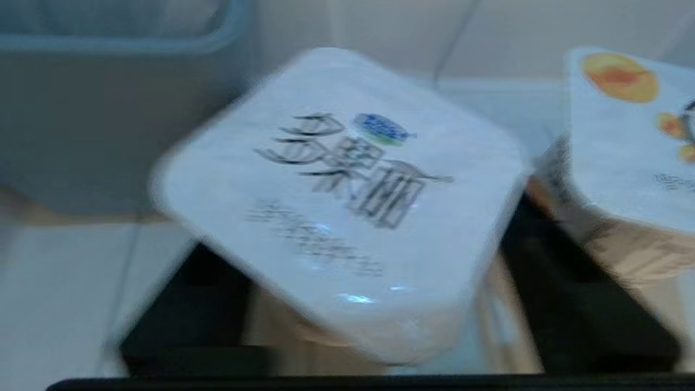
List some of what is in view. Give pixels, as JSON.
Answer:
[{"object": "cup", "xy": [347, 201]}]

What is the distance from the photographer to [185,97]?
0.105m

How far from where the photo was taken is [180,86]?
101 millimetres

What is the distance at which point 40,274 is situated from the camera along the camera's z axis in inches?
4.91

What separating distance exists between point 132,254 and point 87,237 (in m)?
0.020

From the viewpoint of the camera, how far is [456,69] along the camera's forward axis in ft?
0.624

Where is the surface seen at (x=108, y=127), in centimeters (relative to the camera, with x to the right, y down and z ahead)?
(-7.6, -2.2, 11.1)

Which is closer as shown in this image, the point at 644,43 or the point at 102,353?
the point at 102,353

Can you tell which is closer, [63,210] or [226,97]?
[226,97]

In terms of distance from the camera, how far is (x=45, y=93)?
99mm

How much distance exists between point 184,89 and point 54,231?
0.086m

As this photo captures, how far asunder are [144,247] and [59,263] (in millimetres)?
28

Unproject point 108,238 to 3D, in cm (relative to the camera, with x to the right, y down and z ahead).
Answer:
(-9.3, 1.7, 13.6)

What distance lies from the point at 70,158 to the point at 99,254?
0.037 m

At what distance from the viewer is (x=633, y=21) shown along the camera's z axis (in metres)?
0.180

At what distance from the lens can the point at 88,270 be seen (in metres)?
0.128

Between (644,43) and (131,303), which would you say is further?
(644,43)

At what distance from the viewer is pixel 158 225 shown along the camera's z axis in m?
0.142
